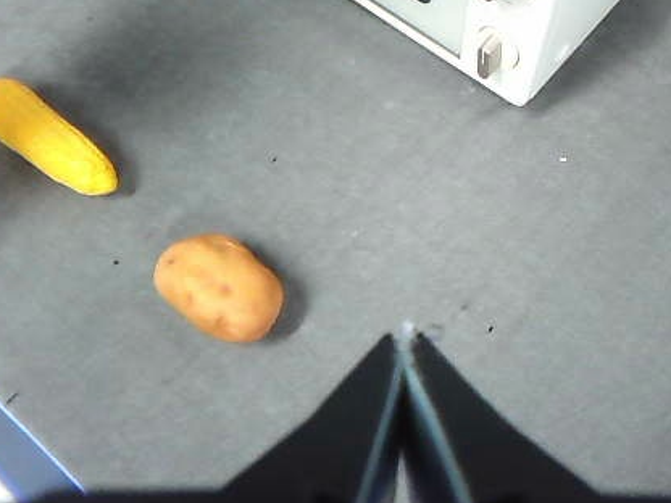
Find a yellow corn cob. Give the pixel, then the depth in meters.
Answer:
[44, 137], 0.562 meters

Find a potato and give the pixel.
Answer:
[218,287]

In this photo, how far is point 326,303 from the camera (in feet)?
1.761

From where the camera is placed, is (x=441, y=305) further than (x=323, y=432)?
Yes

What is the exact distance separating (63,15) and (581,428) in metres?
0.543

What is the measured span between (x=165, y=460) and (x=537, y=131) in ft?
1.222

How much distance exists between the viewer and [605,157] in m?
0.569

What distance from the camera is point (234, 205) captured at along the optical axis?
1.874ft

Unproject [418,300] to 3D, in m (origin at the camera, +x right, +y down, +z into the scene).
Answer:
(0.061, 0.036, 0.533)

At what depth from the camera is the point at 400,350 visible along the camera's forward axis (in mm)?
122

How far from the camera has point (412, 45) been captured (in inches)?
24.46

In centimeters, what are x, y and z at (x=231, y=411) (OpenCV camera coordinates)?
(-7.0, 10.9, 51.1)

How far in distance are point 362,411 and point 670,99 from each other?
582 millimetres

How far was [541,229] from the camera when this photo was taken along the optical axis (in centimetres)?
54.8

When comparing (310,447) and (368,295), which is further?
(368,295)

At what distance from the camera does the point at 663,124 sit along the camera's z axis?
57.7 cm

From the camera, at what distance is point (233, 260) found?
0.498 meters

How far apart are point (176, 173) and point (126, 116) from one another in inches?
2.74

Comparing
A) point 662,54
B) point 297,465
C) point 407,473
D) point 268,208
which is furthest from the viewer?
point 662,54
